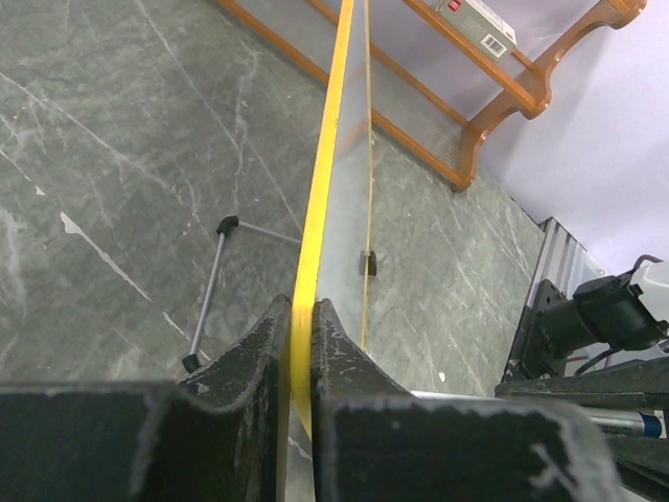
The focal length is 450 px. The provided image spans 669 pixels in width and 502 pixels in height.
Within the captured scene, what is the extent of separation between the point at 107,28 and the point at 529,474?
0.57 metres

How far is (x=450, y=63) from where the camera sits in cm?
72.9

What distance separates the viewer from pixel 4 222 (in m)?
0.32

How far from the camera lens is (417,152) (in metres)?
0.67

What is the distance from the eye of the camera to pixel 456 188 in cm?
69.8

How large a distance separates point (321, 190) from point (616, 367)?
0.13 metres

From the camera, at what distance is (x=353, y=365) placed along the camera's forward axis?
3.45 inches

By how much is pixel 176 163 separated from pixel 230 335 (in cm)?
17.9

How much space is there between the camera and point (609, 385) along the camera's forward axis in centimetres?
16.8

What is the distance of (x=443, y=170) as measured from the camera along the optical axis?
682 mm

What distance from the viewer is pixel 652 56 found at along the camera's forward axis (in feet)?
2.11

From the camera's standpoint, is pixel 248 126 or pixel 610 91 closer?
pixel 248 126

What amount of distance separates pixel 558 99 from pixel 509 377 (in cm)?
46.1

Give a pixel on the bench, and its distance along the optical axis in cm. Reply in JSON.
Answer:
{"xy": [503, 82], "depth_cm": 60.1}

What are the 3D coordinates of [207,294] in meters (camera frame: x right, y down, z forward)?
(-0.109, 0.037, 0.384)

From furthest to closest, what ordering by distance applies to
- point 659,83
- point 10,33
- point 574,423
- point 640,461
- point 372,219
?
point 659,83, point 372,219, point 10,33, point 640,461, point 574,423

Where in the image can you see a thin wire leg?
(212, 276)

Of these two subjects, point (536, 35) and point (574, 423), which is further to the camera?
point (536, 35)

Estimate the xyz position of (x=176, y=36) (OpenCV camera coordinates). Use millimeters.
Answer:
(-187, -254, 526)
